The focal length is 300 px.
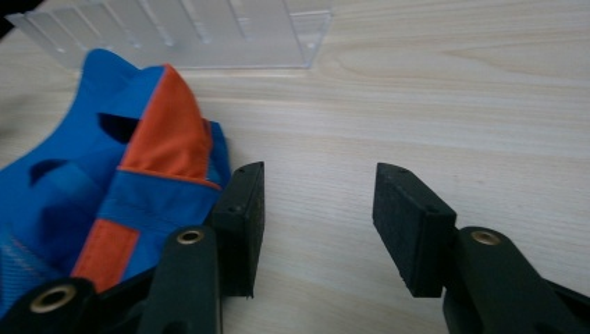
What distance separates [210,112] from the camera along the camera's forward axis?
0.224 meters

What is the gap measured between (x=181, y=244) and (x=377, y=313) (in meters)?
0.092

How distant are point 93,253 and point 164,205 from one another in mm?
29

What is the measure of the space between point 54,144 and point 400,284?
29.1 cm

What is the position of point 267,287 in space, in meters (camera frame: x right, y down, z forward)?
(-0.013, 0.057, 0.142)

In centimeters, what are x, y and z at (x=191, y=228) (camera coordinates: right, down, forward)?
(-2.4, 1.5, 7.1)

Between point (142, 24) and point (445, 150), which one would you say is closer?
point (445, 150)

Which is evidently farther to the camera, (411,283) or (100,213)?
(100,213)

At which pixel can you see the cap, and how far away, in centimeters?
(145,173), 11.6 centimeters

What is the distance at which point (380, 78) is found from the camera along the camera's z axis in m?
0.189

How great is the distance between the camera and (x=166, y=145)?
0.419 ft

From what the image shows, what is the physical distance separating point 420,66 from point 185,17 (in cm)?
16.2

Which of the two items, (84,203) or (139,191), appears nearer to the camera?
(139,191)

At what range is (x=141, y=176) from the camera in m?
0.115

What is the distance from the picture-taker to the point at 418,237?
0.071 m

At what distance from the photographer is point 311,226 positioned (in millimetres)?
152

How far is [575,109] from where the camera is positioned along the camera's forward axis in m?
0.142

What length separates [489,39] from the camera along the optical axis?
17.9cm
